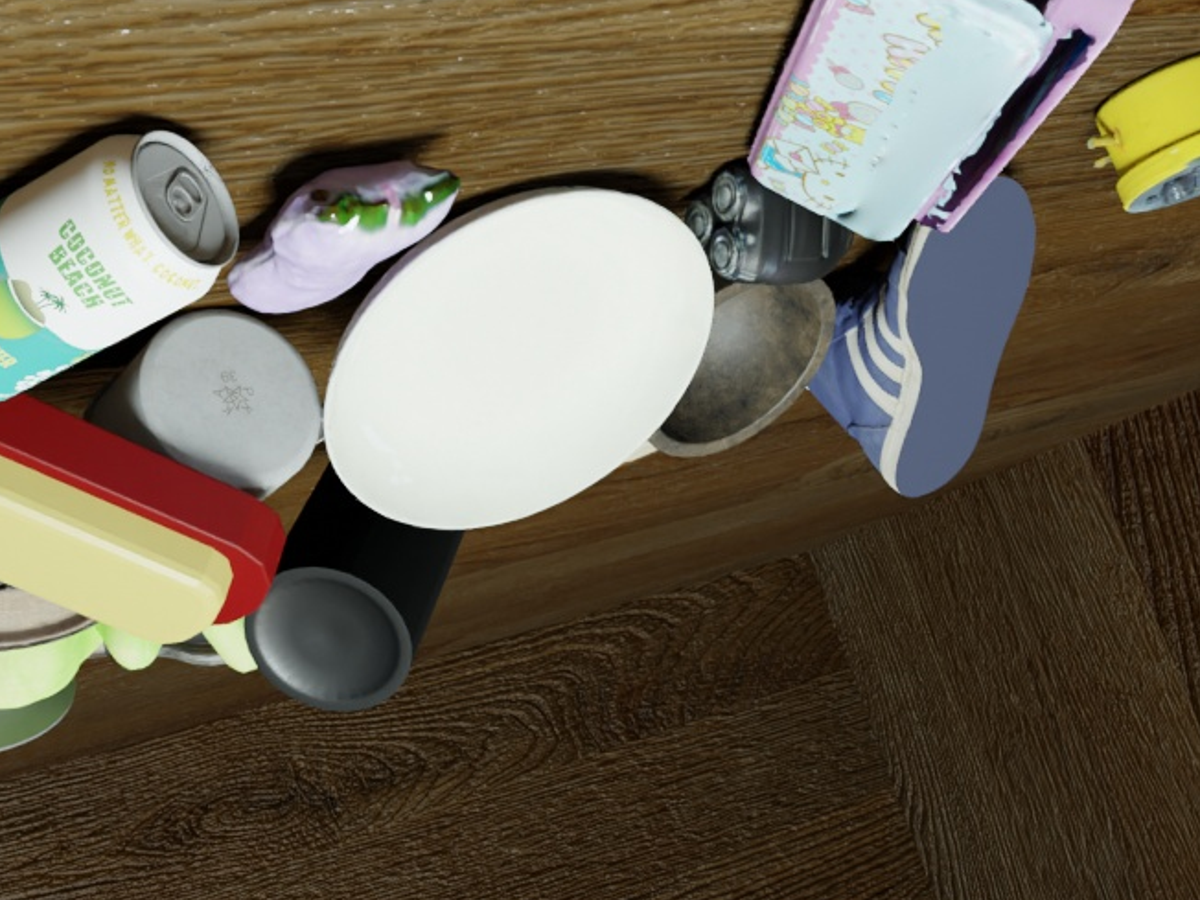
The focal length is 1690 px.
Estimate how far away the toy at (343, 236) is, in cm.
60.2
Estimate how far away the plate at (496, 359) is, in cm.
73.0
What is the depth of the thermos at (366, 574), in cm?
91.5
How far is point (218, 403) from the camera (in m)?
0.677
